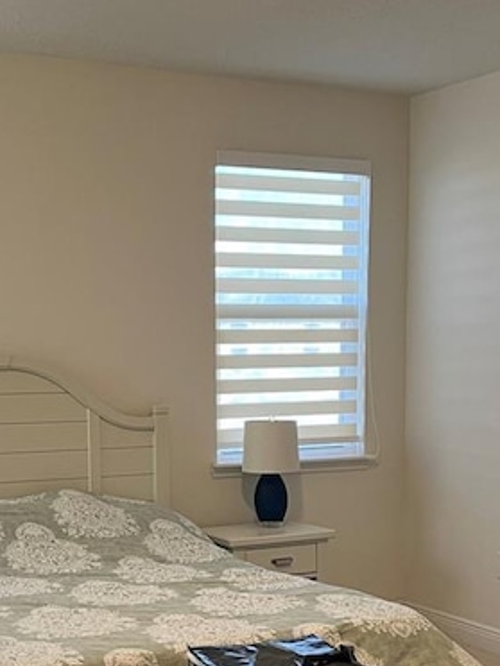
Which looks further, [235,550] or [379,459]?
[379,459]

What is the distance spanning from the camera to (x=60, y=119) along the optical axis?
15.8 ft

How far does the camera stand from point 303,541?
4.88m

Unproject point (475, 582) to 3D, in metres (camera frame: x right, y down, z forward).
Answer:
(1.05, 1.16, 5.19)

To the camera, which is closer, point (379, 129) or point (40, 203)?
point (40, 203)

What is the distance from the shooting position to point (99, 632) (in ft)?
9.99

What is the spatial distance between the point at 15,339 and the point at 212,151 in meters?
1.25

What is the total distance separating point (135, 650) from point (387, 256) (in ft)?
10.5

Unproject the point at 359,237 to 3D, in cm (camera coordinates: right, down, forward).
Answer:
(53, -45, 562)

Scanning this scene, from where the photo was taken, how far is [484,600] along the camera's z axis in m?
5.13

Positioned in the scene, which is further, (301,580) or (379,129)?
(379,129)

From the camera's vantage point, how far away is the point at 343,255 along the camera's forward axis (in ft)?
18.3

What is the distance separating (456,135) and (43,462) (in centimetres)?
243

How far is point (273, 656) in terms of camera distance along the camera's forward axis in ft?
8.61

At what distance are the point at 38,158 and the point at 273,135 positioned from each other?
114 centimetres

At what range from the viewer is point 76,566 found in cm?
404

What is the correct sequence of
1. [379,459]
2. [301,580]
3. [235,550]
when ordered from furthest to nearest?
[379,459] > [235,550] > [301,580]

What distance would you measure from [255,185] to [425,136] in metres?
0.91

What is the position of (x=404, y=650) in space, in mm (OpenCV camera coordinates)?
(443, 907, 3153)

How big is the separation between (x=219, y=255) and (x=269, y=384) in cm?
64

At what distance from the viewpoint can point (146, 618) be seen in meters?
3.24

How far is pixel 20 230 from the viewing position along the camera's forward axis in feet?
15.5

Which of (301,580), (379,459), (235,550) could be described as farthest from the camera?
(379,459)
